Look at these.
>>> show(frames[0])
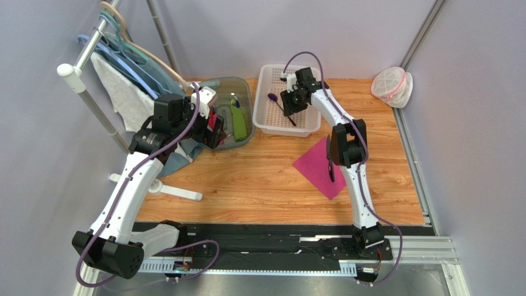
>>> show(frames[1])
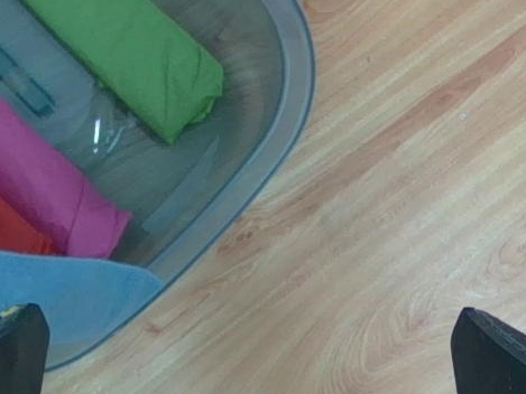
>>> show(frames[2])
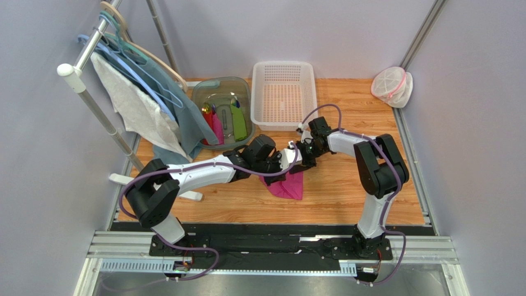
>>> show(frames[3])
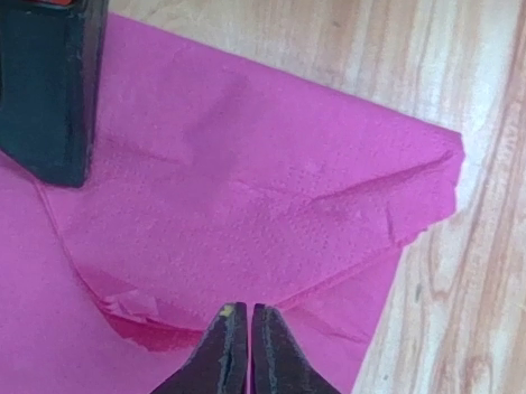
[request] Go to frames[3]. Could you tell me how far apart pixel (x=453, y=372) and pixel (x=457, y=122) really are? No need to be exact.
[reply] From pixel (x=453, y=372) to pixel (x=457, y=122) it is 8 cm.
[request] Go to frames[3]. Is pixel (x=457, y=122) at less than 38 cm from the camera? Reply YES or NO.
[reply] YES
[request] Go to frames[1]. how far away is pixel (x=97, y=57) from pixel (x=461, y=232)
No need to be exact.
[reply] Pixel (x=461, y=232) and pixel (x=97, y=57) sit about 23 cm from each other.
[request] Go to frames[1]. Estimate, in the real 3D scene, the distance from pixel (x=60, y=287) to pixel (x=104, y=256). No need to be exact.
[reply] As the crow flies, pixel (x=60, y=287) to pixel (x=104, y=256) is 15 cm.
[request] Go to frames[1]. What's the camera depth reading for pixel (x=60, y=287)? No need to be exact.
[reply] Pixel (x=60, y=287) lies at roughly 23 cm from the camera.
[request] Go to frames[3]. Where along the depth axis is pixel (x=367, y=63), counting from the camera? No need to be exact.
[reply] The depth of pixel (x=367, y=63) is 23 cm.
